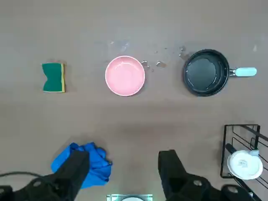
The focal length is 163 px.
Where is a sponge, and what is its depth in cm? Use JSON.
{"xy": [53, 77], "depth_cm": 58.6}
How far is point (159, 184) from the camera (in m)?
0.680
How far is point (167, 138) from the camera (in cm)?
64.4
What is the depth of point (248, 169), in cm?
51.3
